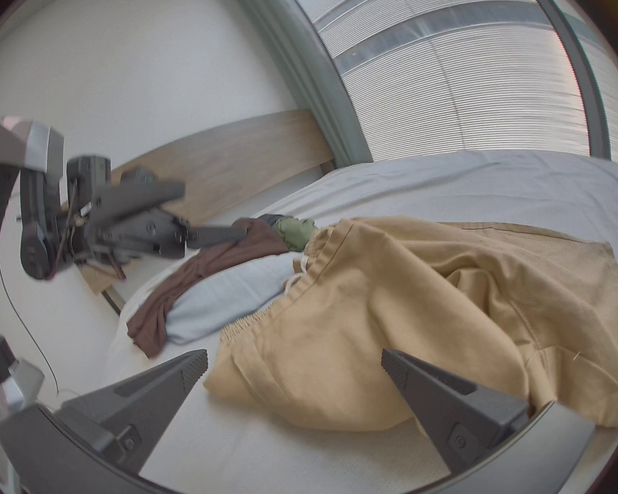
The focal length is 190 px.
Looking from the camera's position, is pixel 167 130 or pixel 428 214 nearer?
pixel 428 214

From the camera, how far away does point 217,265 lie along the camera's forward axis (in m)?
0.33

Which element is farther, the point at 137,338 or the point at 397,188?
the point at 397,188

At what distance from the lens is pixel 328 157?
3.904ft

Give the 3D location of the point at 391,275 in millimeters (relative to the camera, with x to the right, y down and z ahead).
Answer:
(54, 18, 116)

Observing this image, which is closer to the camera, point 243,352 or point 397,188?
point 243,352

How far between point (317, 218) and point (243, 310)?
31.2 cm

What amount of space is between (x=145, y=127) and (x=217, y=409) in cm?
102.7

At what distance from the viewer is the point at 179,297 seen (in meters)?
0.28

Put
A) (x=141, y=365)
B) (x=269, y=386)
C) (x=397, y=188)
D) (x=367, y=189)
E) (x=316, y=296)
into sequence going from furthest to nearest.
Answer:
1. (x=367, y=189)
2. (x=397, y=188)
3. (x=141, y=365)
4. (x=316, y=296)
5. (x=269, y=386)

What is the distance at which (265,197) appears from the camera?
92.9 centimetres

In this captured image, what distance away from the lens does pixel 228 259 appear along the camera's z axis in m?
0.33

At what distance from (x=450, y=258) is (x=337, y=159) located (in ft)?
4.08

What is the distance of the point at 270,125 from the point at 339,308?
1111mm

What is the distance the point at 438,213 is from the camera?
29.4 cm

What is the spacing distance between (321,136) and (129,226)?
4.211ft

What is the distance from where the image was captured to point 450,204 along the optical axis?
0.30 metres

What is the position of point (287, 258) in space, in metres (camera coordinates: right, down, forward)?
(-0.036, 0.020, 0.308)

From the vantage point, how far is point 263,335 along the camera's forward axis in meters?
0.13

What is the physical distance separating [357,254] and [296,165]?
1.02 m

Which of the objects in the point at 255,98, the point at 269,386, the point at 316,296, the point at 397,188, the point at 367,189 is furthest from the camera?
the point at 255,98

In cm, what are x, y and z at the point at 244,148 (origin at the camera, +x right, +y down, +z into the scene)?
(-31.7, -50.0, 84.5)

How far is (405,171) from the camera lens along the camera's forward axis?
609 mm
